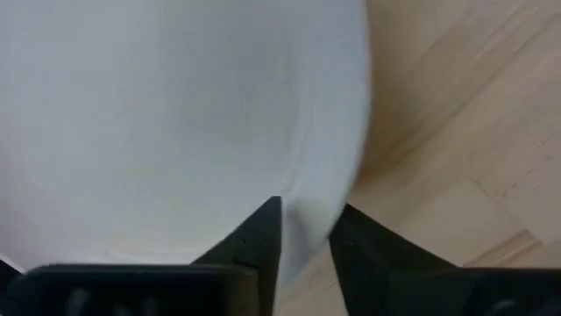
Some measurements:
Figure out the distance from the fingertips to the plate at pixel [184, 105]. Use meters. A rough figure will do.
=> around 0.07 m
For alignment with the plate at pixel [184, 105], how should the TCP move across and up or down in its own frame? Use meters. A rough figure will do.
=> left 0.05 m / up 0.04 m
